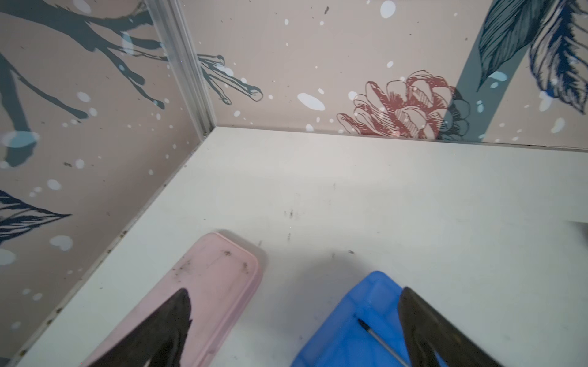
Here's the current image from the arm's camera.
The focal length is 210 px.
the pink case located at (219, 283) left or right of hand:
Left
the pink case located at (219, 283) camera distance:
21.7 cm
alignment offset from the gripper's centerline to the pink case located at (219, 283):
Left 7.7 cm, down 10.1 cm
